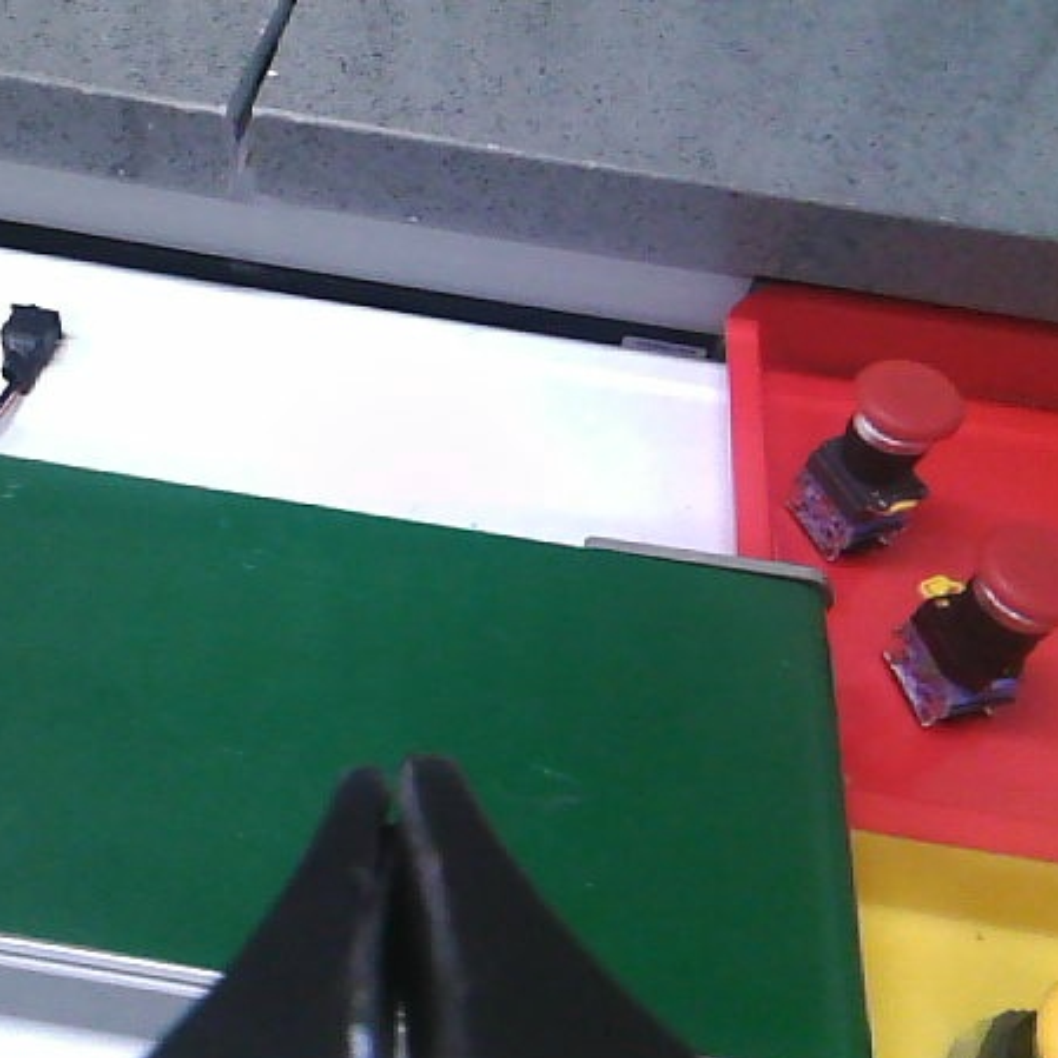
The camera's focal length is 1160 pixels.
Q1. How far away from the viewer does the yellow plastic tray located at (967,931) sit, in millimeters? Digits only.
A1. 371

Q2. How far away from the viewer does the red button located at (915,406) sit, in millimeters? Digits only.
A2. 407

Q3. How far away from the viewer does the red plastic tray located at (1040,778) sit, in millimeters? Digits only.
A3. 406

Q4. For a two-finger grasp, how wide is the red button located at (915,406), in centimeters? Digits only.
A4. 3.6

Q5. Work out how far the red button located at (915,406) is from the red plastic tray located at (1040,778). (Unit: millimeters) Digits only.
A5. 136

